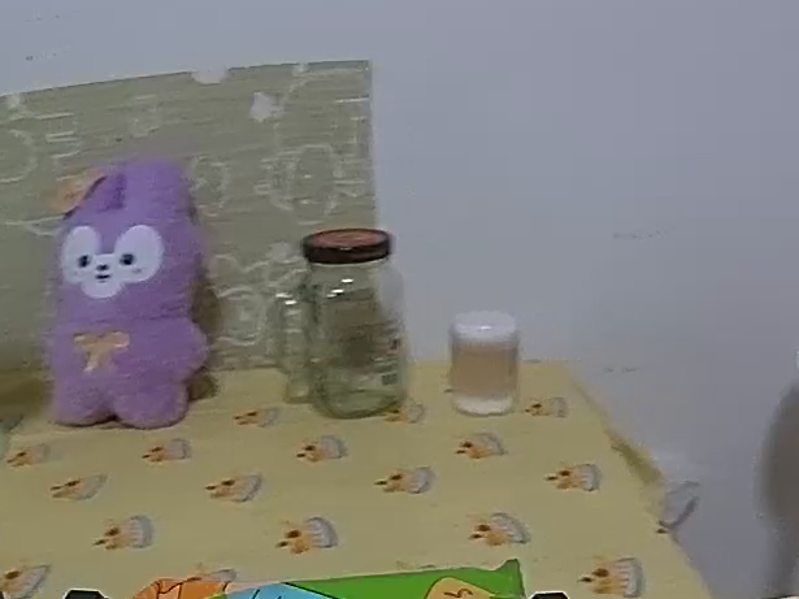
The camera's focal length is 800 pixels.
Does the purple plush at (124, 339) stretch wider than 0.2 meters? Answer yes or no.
No.

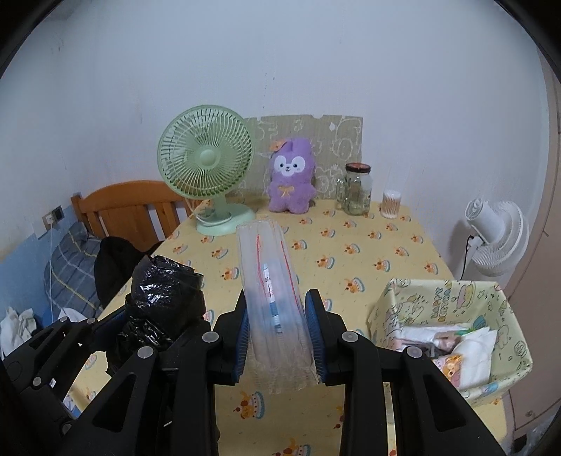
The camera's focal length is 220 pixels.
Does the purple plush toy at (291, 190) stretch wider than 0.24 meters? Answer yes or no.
No.

